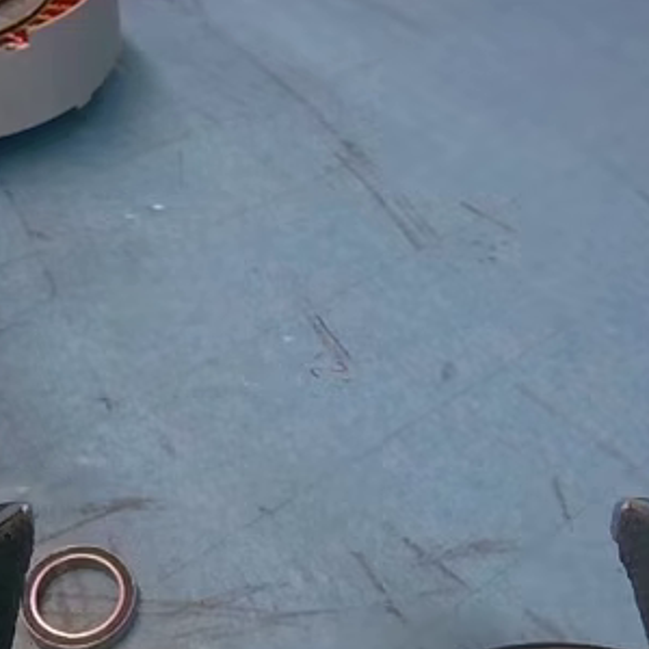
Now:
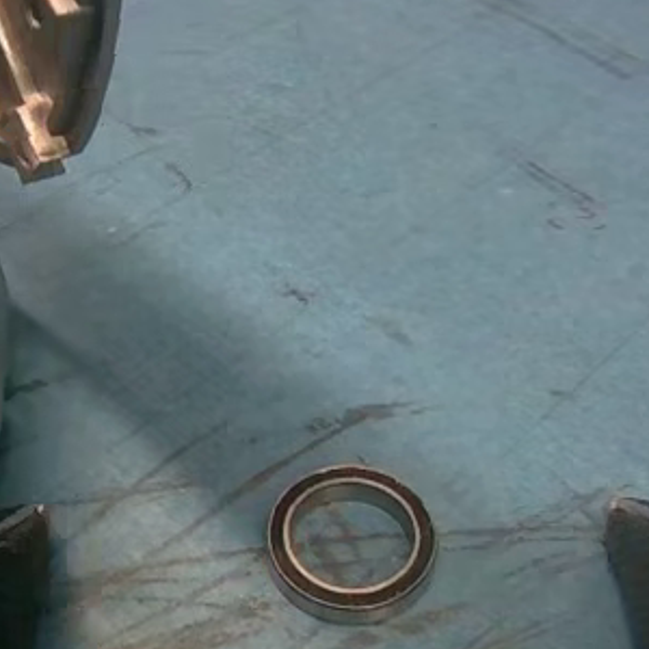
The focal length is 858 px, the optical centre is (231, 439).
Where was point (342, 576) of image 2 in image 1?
[70, 623]
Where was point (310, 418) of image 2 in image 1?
[84, 502]
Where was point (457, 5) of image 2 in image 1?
[315, 155]
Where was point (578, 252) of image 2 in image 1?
[322, 398]
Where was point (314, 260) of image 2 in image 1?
[128, 374]
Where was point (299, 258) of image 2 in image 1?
[117, 370]
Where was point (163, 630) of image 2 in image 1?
out of view
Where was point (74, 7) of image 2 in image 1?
moved
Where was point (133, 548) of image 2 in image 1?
out of view
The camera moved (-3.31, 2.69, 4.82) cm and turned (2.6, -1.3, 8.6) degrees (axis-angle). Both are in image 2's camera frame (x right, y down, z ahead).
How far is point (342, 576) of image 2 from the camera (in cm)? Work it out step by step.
In image 1: (70, 623)
Lens distortion: small
With the camera's turn undone = (70, 623) rotated by (-2.6, 1.3, -8.6) degrees = (121, 684)
Shift in x = 121 - 342 = -221 px
Pixels from centre = 121 - 231 = -110 px
Depth = (focal length * move right - pixels from centre * move ahead) / shift = (858 * (-3.31) - (-110) * 4.82) / (-221) = (-2839.98 - (-530.2)) / (-221) = -2309.78 / (-221) = 10.5 cm
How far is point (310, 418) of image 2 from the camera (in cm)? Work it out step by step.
In image 1: (84, 502)
Lens distortion: small
With the camera's turn undone = (84, 502) rotated by (-2.6, 1.3, -8.6) degrees = (117, 561)
Shift in x = 117 - 310 = -193 px
Pixels from centre = 117 - 231 = -114 px
Depth = (focal length * move right - pixels from centre * move ahead) / shift = (858 * (-3.31) - (-114) * 4.82) / (-193) = (-2839.98 - (-549.48)) / (-193) = -2290.5 / (-193) = 11.9 cm
